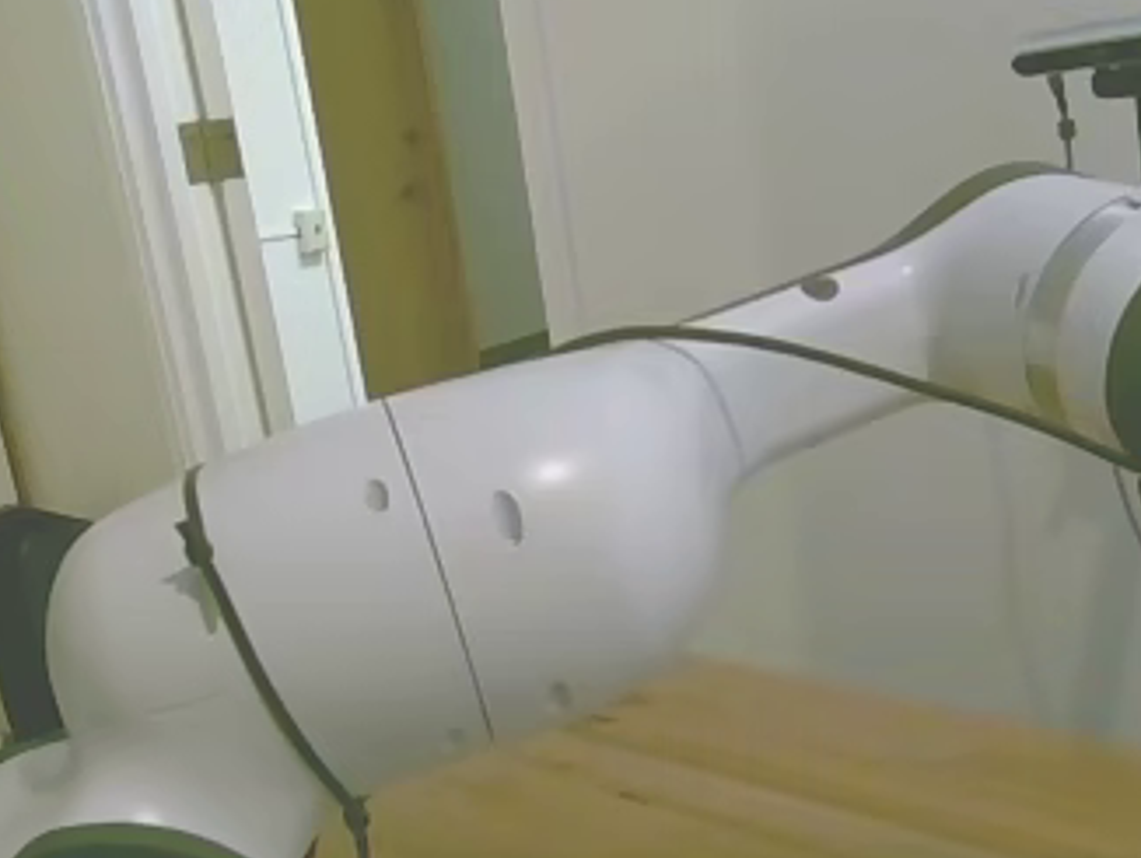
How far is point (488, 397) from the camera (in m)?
0.385
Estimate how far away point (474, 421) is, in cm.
37.6
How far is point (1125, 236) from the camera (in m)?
0.439
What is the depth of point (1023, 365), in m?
0.470
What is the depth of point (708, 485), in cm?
42.2
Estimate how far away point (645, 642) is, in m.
0.388
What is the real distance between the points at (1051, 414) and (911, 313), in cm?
7.8
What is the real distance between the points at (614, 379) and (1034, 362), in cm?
15.4
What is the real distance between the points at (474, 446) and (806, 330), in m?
0.176
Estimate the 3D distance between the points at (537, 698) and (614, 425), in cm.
7.8
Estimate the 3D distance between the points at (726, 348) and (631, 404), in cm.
10.2
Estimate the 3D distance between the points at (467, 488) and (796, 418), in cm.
18.0
